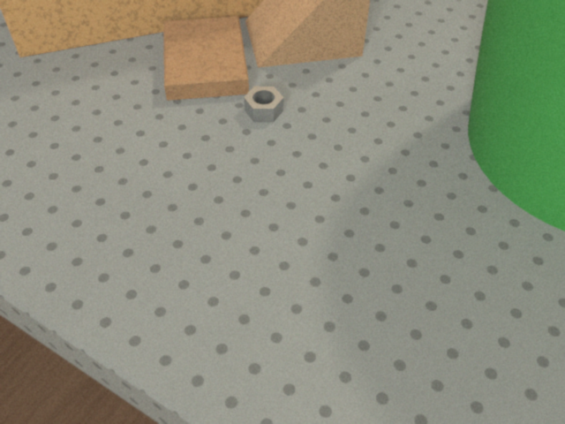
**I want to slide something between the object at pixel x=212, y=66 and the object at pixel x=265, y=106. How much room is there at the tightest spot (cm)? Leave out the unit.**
0.5

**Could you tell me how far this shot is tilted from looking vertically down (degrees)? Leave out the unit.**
40

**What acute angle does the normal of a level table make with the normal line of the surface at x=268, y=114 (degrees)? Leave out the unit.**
90

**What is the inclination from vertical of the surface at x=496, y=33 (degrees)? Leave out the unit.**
6

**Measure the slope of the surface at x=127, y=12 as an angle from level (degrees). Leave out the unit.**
90

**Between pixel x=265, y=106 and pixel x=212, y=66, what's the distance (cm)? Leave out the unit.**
3.8

